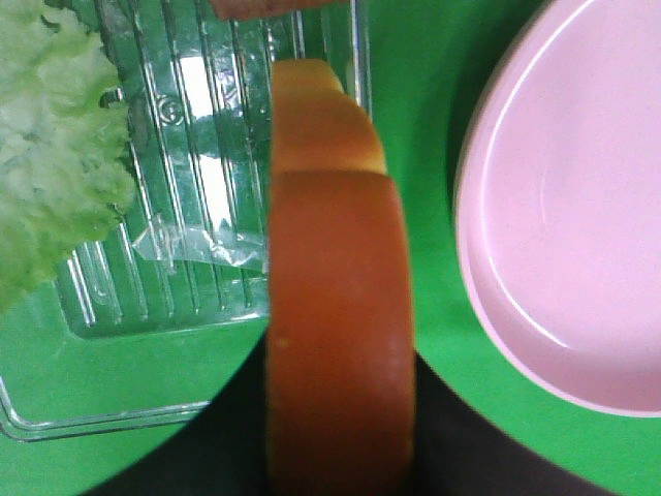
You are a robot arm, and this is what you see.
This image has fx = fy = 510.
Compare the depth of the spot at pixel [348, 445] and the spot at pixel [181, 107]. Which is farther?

spot at pixel [181, 107]

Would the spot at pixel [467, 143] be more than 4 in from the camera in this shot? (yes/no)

yes

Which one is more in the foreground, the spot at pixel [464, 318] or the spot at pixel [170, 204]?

spot at pixel [170, 204]

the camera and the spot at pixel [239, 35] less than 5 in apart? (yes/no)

no

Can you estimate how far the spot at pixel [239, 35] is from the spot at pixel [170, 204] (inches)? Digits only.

2.7

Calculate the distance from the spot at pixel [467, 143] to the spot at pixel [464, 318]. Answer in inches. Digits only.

3.6

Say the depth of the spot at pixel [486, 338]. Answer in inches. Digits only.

9.5

